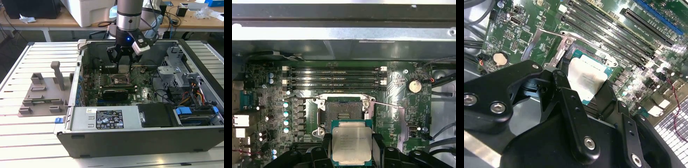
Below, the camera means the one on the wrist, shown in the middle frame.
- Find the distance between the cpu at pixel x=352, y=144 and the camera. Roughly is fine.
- 15 cm
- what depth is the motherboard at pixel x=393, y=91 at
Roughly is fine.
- 23 cm
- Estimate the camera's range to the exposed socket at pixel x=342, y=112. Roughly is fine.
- 22 cm
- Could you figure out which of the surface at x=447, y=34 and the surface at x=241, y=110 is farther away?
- The surface at x=241, y=110
